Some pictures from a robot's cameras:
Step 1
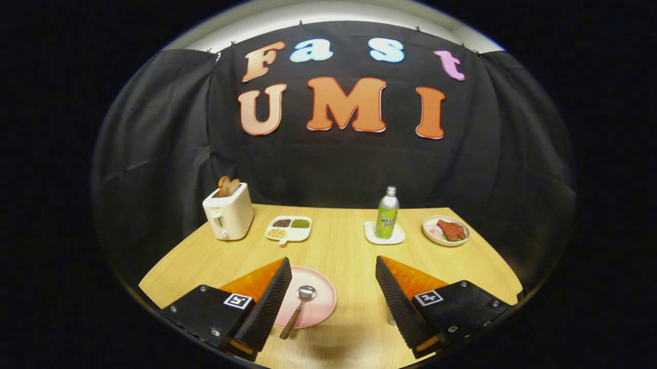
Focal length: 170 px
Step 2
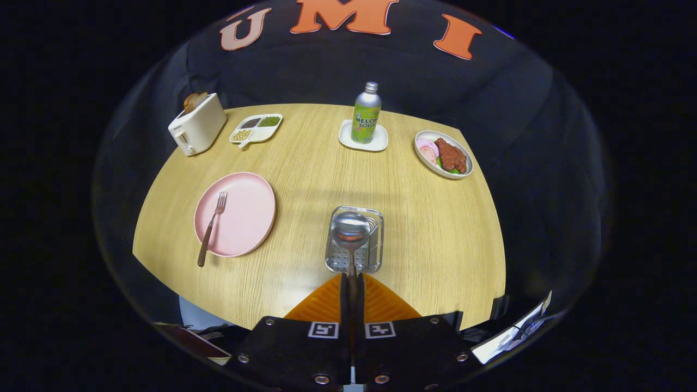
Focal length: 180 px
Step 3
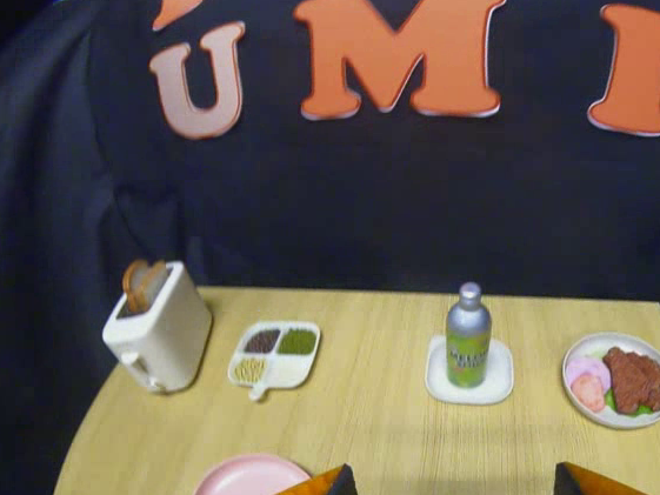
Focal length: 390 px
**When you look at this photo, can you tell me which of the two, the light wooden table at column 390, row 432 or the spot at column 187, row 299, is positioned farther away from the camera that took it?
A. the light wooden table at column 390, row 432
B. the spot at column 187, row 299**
B.

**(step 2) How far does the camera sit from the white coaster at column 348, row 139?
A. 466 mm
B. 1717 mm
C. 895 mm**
A.

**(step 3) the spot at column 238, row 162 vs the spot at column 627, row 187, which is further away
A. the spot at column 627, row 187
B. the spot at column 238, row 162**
B.

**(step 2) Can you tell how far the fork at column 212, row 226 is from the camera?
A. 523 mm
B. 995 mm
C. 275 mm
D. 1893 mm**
C.

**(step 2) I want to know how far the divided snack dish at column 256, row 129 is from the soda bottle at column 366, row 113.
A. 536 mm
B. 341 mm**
B.

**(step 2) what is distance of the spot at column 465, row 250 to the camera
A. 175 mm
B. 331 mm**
B.

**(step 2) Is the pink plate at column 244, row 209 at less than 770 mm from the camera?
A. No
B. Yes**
B.

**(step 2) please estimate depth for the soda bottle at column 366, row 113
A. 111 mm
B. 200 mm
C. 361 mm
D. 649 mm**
C.

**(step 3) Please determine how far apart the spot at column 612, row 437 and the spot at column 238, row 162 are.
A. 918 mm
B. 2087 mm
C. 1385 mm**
A.

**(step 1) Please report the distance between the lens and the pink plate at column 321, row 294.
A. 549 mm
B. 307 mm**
B.

